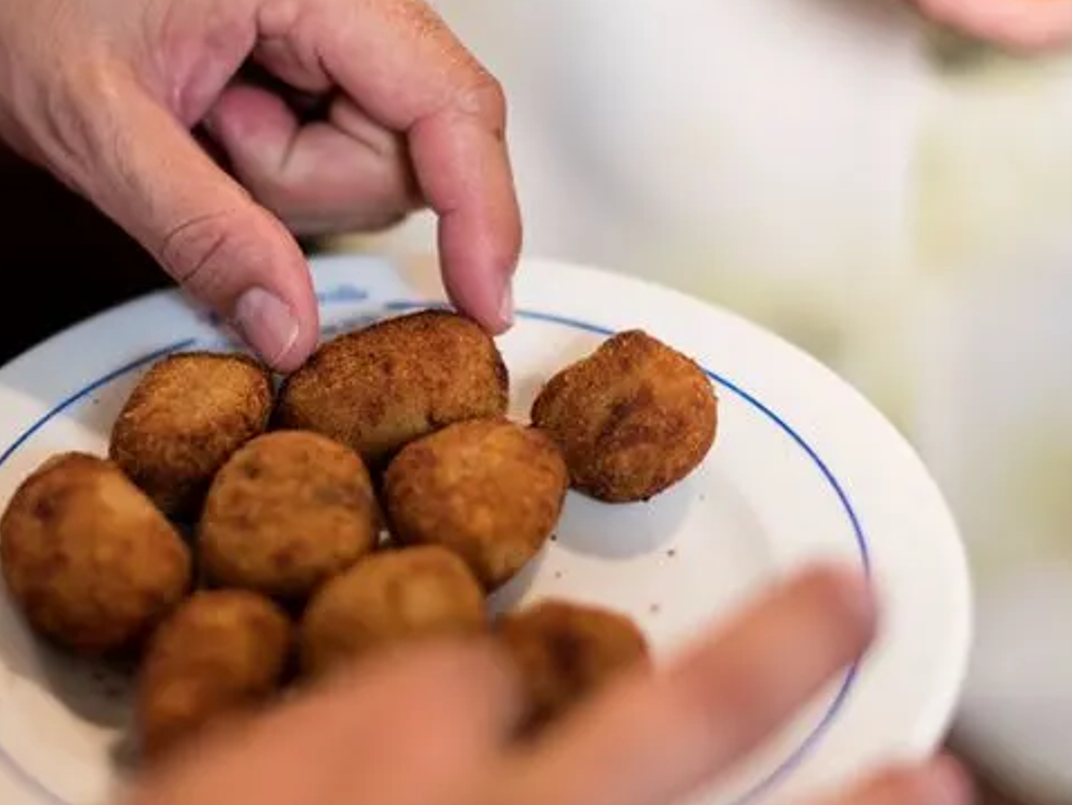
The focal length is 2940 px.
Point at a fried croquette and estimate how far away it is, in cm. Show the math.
Pixel: (398, 382)
Edges: (279, 409), (503, 359)
Span in pixels = √((503 - 279)² + (409 - 359)²) = 230 px
True span ≈ 4.5 cm
Depth = focal length × true span / span in pixels = 2940 × 4.5 / 230 = 57.5 cm
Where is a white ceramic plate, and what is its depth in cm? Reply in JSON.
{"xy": [638, 561], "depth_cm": 55.5}
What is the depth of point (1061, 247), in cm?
71.8
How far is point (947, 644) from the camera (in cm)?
51.3
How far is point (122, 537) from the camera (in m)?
0.530
